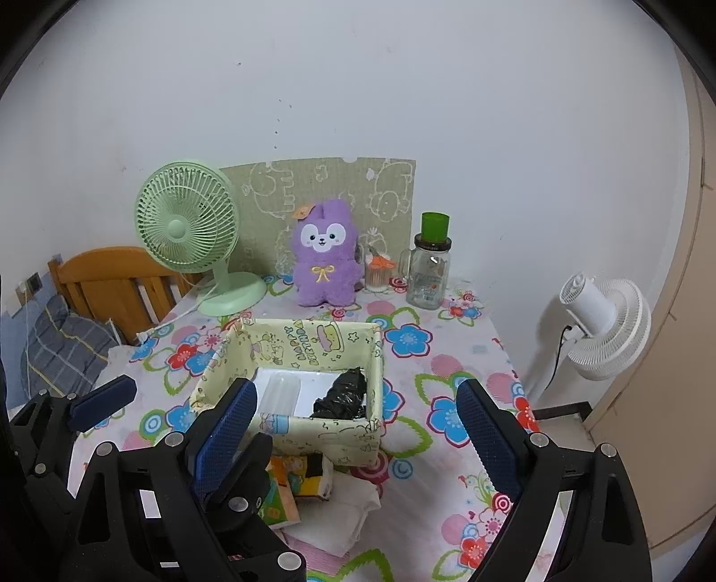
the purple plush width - 122 millimeters
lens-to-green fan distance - 370 millimeters
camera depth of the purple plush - 531 millimeters
